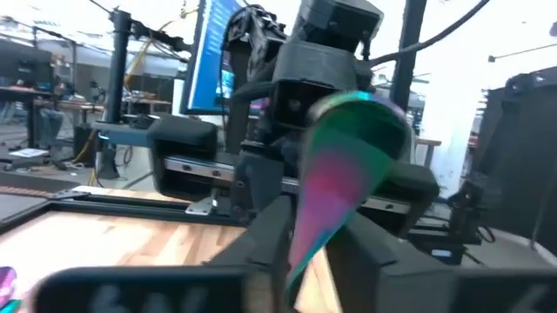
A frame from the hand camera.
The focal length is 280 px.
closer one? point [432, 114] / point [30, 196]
The nearer one is point [30, 196].
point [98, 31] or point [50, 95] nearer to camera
The closer one is point [50, 95].
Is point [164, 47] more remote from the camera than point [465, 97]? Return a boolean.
False
